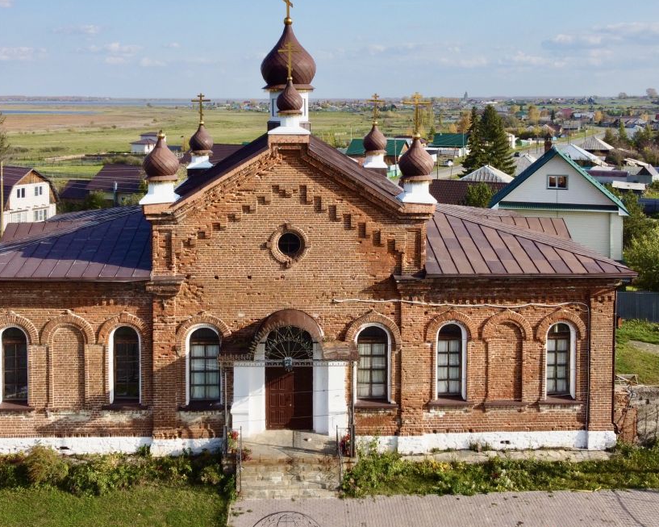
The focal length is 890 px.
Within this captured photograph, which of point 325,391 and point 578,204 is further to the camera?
point 578,204

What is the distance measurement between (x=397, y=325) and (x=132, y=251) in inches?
236

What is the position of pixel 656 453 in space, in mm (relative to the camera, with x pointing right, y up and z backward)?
(7049, -4093, -19532)

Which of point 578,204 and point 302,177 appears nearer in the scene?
point 302,177

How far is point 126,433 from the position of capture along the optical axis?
18.9 metres

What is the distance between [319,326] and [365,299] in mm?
1129

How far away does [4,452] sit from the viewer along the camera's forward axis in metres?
18.7

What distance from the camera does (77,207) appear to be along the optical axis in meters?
62.2

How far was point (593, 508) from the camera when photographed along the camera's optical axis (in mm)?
17135

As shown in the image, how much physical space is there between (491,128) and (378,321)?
6146 cm

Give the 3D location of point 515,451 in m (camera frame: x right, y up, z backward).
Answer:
(4.04, -4.08, -19.50)

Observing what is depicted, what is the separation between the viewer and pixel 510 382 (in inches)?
769

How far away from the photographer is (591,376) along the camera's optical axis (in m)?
19.6

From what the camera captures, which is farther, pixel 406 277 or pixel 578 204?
pixel 578 204

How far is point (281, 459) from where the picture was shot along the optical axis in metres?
18.3

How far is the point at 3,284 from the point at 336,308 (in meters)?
7.01

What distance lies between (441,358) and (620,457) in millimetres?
4324

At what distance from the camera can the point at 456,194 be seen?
181 ft

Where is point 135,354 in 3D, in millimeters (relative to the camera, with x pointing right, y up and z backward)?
(-4176, -1958, -18995)

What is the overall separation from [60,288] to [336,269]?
229 inches

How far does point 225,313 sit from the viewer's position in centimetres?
1874
